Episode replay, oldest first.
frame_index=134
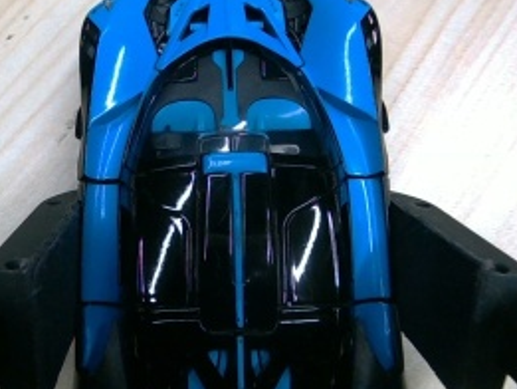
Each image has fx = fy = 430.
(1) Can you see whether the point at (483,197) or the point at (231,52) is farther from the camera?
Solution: the point at (483,197)
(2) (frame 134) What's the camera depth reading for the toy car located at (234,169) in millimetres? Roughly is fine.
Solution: 76 mm
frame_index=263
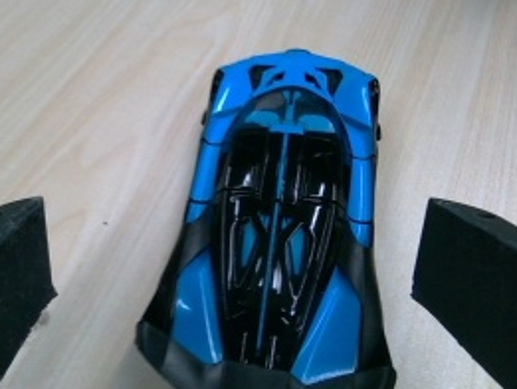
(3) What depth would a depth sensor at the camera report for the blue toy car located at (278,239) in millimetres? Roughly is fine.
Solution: 133 mm
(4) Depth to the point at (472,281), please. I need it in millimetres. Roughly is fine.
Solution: 83 mm
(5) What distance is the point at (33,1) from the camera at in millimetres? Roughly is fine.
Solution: 248 mm
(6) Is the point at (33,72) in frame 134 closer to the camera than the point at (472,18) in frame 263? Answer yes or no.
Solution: yes
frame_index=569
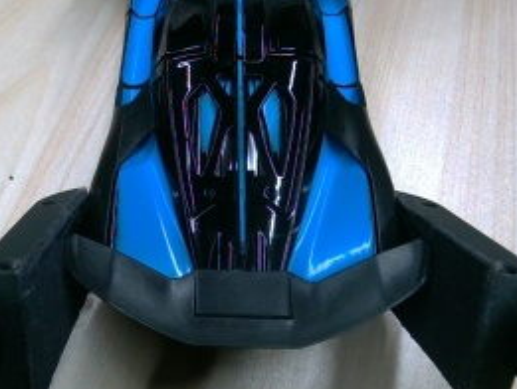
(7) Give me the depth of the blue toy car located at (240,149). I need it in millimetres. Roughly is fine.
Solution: 81 mm
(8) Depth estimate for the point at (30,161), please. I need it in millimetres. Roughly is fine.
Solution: 122 mm
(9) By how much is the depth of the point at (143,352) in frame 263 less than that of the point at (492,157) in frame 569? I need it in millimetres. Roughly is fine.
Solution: 20 mm
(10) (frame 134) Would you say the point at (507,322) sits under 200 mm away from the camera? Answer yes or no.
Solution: yes
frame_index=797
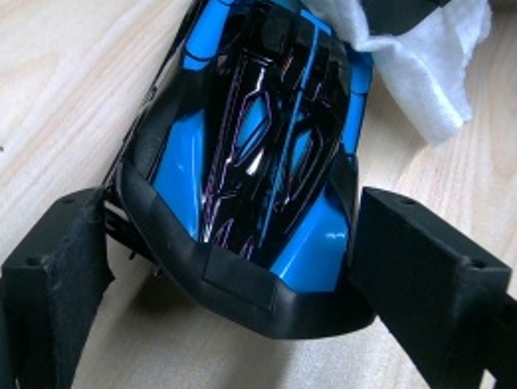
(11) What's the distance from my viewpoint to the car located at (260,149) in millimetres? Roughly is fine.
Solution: 96 mm
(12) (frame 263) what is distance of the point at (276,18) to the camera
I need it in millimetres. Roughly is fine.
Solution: 231 mm
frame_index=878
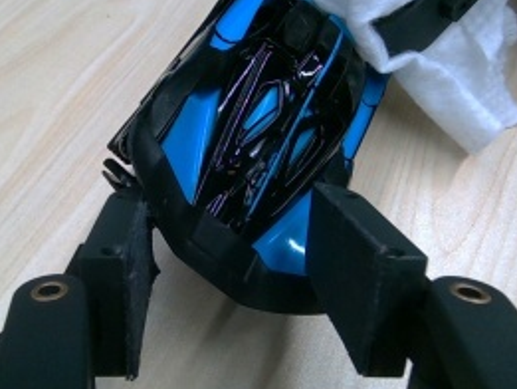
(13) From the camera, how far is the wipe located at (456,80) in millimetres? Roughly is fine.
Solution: 152 mm
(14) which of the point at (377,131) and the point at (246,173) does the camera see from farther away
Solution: the point at (377,131)
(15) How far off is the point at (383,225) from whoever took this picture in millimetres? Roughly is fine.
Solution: 80 mm
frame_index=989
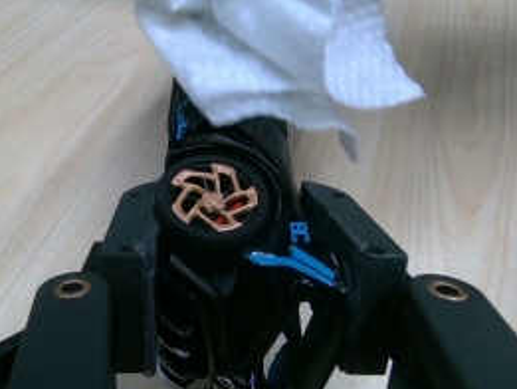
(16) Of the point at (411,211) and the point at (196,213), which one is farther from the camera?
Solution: the point at (411,211)
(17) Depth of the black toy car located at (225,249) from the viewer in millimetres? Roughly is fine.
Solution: 79 mm
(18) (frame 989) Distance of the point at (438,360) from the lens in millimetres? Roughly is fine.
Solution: 60 mm
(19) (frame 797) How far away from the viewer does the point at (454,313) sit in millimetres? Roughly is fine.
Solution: 71 mm
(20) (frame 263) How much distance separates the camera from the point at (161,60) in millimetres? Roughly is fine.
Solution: 217 mm
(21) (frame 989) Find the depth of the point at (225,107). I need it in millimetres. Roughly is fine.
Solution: 96 mm
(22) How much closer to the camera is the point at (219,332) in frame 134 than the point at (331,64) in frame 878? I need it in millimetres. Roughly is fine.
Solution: 45 mm
